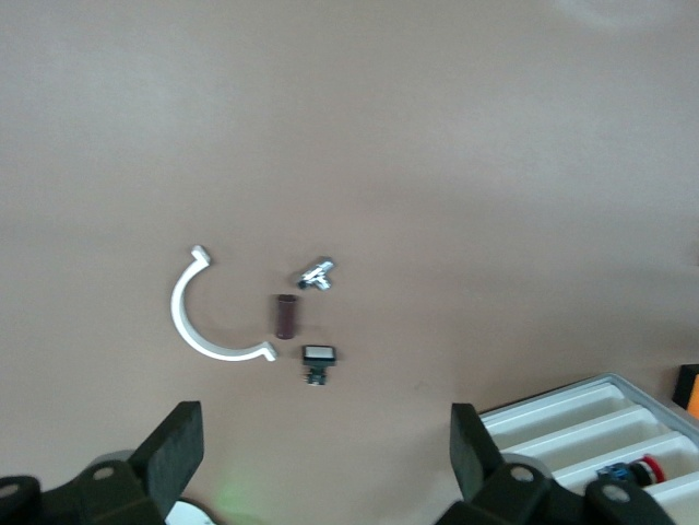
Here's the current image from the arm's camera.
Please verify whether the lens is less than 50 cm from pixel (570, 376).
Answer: Nope
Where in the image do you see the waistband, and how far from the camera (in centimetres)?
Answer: No waistband visible
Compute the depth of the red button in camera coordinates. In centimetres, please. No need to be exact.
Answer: 58 cm
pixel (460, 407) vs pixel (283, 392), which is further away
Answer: Pixel (283, 392)
